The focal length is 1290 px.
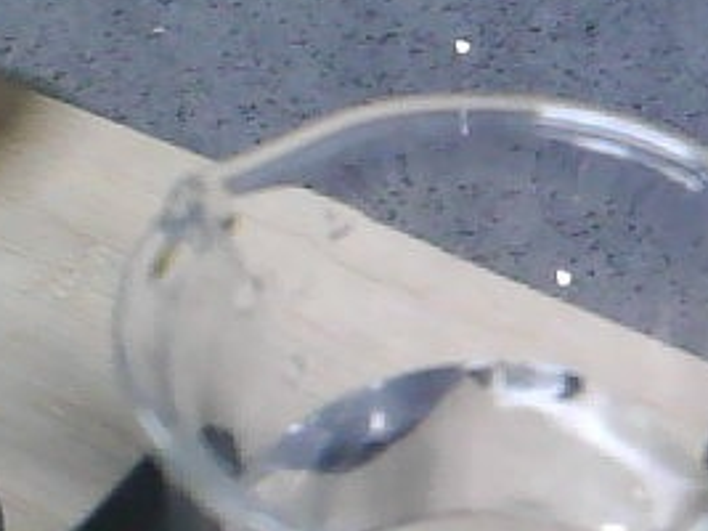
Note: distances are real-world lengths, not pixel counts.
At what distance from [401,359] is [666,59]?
0.922 feet

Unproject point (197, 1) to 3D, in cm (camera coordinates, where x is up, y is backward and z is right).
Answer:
(8.4, -41.3, -4.9)

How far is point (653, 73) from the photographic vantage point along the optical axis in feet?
1.220

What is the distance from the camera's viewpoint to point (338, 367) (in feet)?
0.362

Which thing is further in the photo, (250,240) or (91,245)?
(91,245)

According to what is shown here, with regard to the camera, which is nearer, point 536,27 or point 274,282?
point 274,282

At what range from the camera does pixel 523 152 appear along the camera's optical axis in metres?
0.123

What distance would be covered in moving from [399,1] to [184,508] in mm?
324

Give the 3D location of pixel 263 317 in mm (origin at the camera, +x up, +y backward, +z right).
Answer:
(-4, -104, -7)

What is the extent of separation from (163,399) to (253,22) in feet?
1.067

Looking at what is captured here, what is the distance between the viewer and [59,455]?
261 millimetres

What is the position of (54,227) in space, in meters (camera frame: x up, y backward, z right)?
(0.009, -0.309, -0.069)

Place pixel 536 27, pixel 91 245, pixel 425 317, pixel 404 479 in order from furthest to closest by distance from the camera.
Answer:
pixel 536 27
pixel 91 245
pixel 425 317
pixel 404 479

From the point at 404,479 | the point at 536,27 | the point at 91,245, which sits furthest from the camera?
the point at 536,27

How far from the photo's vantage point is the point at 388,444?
10.1cm

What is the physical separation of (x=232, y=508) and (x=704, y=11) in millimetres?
343

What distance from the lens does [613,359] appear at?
112 millimetres

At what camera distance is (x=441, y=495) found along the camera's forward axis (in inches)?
3.87

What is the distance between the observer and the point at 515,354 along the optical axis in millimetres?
124

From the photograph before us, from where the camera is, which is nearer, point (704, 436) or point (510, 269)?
point (704, 436)

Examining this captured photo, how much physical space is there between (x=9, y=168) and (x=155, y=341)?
0.246 meters

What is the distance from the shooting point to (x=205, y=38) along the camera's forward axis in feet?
1.304
